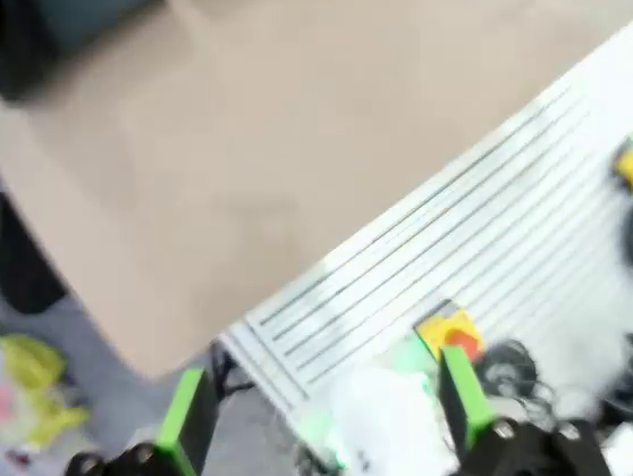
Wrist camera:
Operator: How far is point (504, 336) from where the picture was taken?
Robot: 64.1cm.
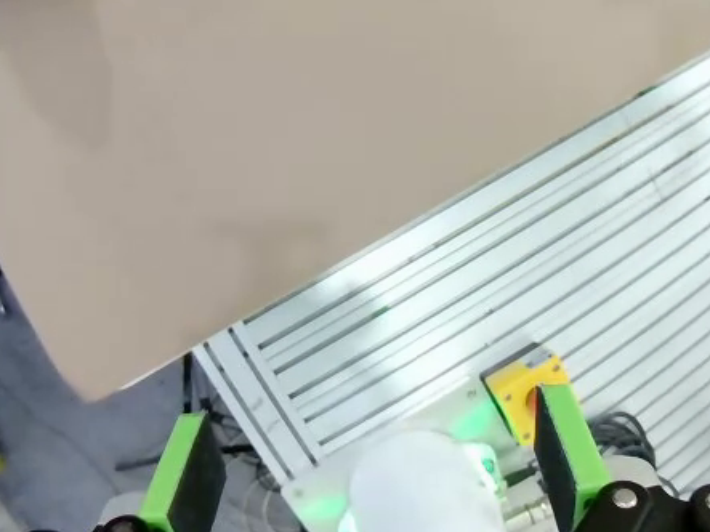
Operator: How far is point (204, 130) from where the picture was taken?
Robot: 41.7cm.
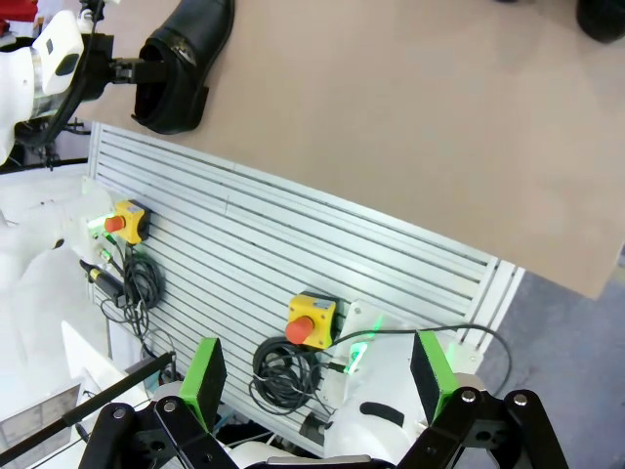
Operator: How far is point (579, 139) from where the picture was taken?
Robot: 29.2cm.
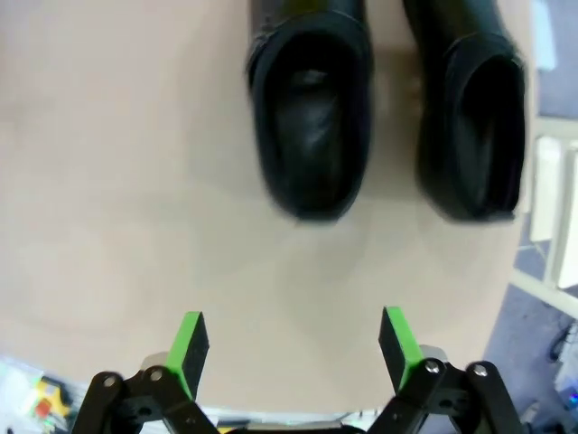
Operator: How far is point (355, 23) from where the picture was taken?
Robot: 15.2cm.
